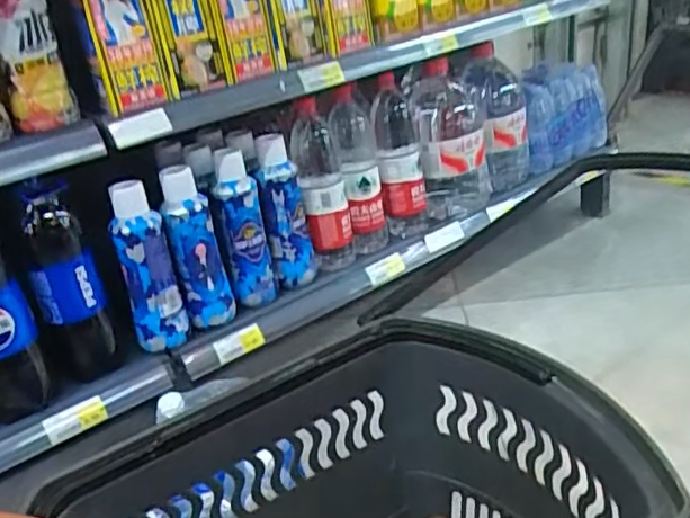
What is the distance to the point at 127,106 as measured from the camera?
106.3 cm

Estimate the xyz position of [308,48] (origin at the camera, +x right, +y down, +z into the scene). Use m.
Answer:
(-0.065, -0.380, 1.257)

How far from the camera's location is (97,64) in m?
1.024

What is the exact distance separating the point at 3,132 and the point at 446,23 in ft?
2.782

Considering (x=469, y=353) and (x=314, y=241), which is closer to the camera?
(x=469, y=353)

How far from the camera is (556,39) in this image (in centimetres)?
207.9

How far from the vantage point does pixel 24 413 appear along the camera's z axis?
103.1 cm

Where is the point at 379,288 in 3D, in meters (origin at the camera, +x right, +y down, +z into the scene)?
(0.068, 0.058, 1.348)

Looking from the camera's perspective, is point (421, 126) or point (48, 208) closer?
point (48, 208)

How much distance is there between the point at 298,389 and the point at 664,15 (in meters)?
1.980

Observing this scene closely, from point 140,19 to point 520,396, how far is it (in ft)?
2.524

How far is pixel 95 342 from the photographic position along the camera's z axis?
44.37 inches

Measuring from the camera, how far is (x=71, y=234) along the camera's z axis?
3.522 feet

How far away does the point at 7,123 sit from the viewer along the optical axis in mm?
965

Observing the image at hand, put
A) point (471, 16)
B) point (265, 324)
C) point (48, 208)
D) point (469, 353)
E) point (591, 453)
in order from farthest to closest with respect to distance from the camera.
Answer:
point (471, 16)
point (265, 324)
point (48, 208)
point (469, 353)
point (591, 453)

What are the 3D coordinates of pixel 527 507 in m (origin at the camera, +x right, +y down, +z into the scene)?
(0.188, 0.256, 0.711)

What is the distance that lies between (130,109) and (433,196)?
2.324 feet

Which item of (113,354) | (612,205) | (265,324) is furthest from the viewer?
(612,205)

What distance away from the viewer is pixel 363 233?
140.7 centimetres

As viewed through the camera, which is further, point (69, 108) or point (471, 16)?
point (471, 16)

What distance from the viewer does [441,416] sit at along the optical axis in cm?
76.1

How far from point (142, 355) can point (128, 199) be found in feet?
0.846

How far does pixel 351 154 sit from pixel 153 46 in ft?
1.707
